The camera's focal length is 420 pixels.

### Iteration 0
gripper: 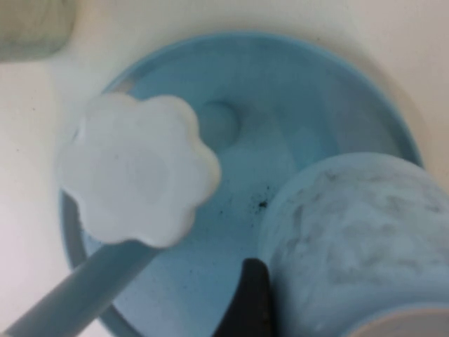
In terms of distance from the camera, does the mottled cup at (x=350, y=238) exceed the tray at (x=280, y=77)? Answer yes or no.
No.
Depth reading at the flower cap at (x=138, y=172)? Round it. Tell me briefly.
It's 0.09 metres away.
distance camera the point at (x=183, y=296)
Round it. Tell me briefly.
Maybe 0.24 metres.
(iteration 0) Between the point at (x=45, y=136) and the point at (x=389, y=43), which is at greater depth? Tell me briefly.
I think the point at (x=45, y=136).
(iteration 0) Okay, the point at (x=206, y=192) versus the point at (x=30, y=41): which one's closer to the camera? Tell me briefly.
The point at (x=206, y=192) is nearer the lens.

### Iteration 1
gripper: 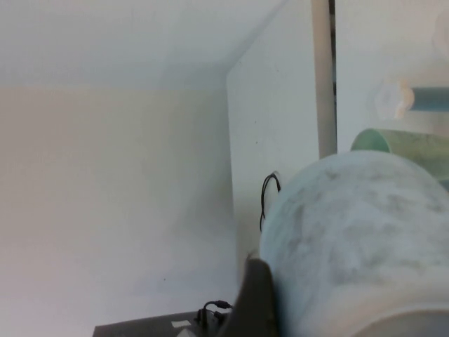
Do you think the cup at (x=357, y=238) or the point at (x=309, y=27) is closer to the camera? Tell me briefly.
Going with the cup at (x=357, y=238).
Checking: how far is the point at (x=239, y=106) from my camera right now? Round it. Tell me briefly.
About 1.19 metres.
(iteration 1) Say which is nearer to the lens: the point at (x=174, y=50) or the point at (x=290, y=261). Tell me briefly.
The point at (x=290, y=261) is closest.
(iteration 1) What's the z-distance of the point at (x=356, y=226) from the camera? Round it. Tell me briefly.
Depth: 0.09 metres.
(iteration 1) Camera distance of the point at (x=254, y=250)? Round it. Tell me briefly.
I'd estimate 1.14 metres.
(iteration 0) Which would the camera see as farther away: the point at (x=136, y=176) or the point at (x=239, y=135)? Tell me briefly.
The more distant is the point at (x=239, y=135).
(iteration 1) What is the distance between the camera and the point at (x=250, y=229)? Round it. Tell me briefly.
Roughly 1.17 metres from the viewpoint.
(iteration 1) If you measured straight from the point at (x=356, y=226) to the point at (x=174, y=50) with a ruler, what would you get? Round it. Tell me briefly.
~1.02 metres
